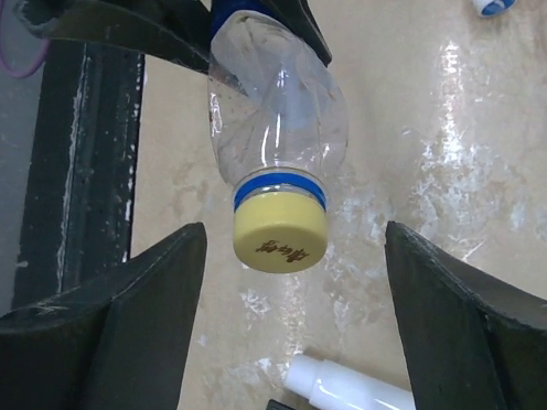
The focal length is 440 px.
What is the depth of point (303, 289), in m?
0.33
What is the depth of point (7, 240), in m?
0.40
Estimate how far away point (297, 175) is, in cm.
13.6
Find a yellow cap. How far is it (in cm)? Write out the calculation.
Pixel: (279, 230)
Opposite edges: (234, 229), (328, 229)
Size in the image = 328 − 234 = 94 px
Physical size ≈ 2.8 cm
Depth = focal length × physical size / size in the image = 440 × 2.8 / 94 = 13.1 cm
